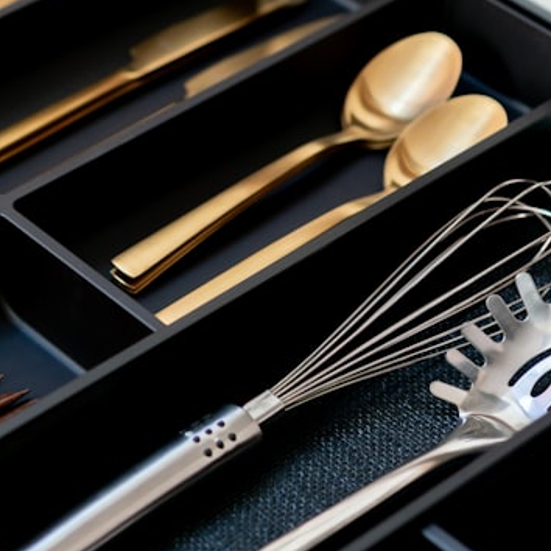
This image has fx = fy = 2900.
Q1. Depth estimate for the stainless steel whisk, please.
A1. 1046 millimetres

Q2. Depth estimate for the gold spoon @ [396, 173], please.
A2. 1132 millimetres

Q3. Depth estimate for the gold butter knife @ [128, 77], please.
A3. 1167 millimetres

Q4. Depth estimate for the spot at pixel [461, 41], please.
A4. 1167 millimetres

Q5. Depth estimate for the spot at pixel [182, 44], please.
A5. 1184 millimetres

Q6. Depth estimate for the spot at pixel [217, 16], please.
A6. 1198 millimetres

